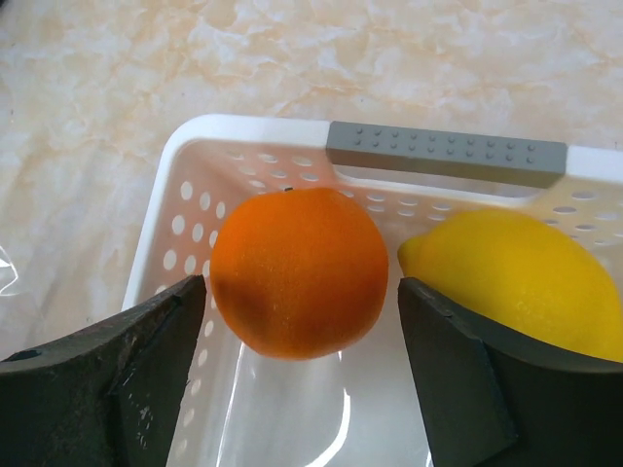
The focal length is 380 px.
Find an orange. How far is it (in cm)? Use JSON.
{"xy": [299, 265], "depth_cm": 13.7}
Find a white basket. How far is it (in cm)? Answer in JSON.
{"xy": [343, 409], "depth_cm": 19.5}
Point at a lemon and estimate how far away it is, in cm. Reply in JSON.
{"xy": [504, 265], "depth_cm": 13.4}
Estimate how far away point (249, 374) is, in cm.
20.7
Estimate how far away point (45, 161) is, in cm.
26.5
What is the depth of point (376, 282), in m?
0.15
